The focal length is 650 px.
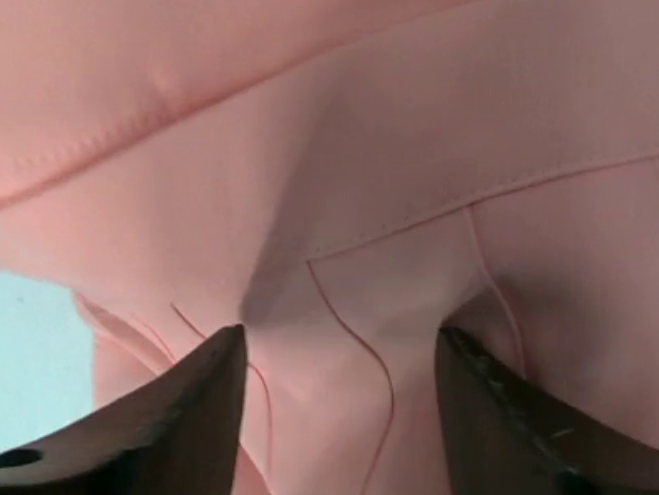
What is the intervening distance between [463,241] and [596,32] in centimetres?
5.6

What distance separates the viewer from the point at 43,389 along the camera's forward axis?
29.8cm

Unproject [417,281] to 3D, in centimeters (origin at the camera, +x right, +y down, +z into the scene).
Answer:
(2.2, 0.8, 16.9)

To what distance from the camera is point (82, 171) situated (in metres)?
0.176

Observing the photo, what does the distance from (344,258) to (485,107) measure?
5.1 cm

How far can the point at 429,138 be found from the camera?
0.534 ft

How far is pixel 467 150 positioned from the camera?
161mm

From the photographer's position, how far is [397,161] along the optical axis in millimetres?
165

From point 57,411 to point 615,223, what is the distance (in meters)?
0.253

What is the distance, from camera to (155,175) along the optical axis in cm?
17.3

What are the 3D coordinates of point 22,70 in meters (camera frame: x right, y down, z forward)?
(-0.079, -0.046, 0.172)

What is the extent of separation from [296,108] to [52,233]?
0.253 feet

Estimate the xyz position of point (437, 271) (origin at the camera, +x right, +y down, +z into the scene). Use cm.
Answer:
(2.7, 0.5, 16.7)

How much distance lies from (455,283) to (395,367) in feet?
0.091

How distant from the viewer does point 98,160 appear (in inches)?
6.89

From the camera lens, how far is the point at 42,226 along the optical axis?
0.601ft

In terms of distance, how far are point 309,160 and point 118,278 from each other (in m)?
0.064

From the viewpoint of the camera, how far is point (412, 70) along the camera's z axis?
0.161m
